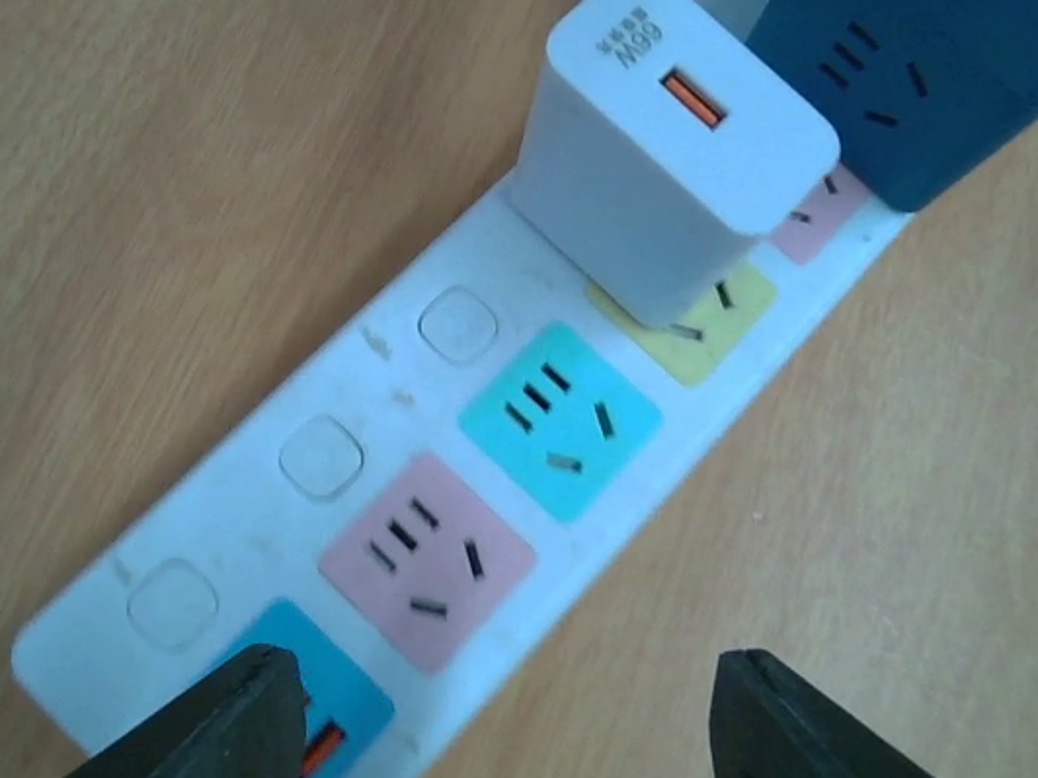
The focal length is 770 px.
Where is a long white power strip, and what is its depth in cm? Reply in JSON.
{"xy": [434, 488], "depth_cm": 16.2}
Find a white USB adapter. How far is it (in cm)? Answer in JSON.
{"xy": [668, 153], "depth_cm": 12.5}
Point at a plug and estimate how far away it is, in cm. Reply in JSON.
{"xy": [931, 59], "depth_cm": 14.9}
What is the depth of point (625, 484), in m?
0.166
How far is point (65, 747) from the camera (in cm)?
17.4
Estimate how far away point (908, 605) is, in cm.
19.6
